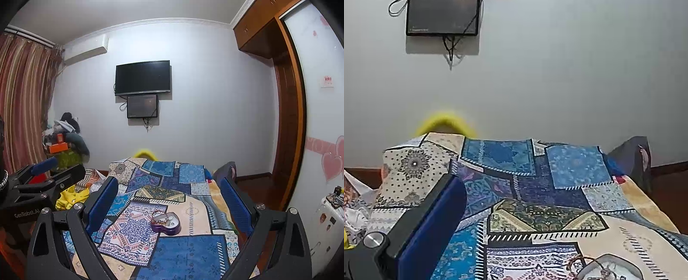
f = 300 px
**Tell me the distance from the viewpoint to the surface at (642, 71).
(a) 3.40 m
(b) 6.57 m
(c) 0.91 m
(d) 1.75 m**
d

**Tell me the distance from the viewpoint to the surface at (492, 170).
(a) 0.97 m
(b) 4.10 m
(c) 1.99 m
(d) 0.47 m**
a

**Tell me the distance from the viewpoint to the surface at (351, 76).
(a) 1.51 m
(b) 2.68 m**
a

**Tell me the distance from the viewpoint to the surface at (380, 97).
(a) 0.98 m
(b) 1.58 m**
b

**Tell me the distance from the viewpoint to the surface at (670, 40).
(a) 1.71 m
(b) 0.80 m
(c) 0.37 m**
a

